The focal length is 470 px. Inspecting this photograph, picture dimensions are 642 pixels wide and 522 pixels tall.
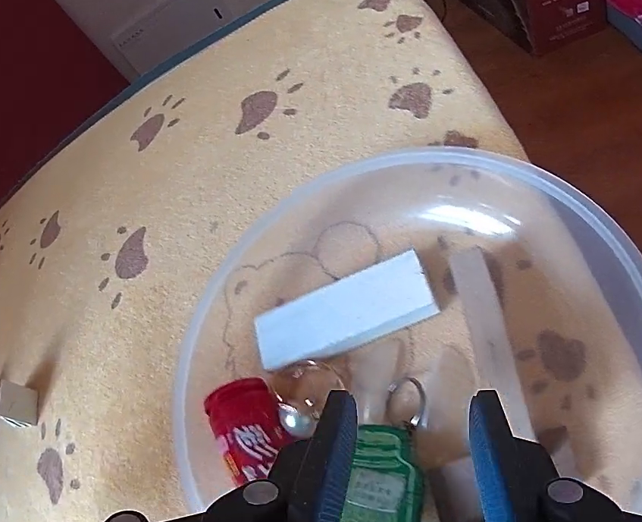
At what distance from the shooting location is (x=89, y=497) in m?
0.267

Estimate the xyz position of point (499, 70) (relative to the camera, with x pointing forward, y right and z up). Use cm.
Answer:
(120.0, 49.3, 56.1)

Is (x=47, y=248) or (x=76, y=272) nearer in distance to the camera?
(x=76, y=272)

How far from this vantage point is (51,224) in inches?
17.09

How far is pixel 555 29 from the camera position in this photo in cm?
109.5

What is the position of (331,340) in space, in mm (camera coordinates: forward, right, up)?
(217, 5, -37)

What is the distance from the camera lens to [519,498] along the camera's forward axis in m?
0.070

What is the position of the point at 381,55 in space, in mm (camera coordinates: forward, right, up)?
(319, 39, 152)

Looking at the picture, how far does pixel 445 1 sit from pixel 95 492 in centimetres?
171.4

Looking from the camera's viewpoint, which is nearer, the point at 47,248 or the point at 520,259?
the point at 520,259

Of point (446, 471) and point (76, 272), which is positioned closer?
point (446, 471)

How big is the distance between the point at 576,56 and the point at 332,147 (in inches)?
46.89

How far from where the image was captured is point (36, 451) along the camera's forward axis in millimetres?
312

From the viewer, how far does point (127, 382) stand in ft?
0.949

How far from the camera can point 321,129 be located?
1.009ft

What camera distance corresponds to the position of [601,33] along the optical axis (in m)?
1.104

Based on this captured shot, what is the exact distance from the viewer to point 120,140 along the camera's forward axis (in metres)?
0.433

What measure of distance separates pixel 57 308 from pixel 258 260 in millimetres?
219

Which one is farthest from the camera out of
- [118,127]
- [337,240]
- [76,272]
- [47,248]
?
[118,127]

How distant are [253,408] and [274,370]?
2.4cm

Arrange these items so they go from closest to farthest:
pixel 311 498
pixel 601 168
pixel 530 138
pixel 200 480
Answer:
1. pixel 311 498
2. pixel 200 480
3. pixel 601 168
4. pixel 530 138

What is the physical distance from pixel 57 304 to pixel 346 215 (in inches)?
10.98

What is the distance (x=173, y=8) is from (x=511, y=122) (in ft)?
3.957
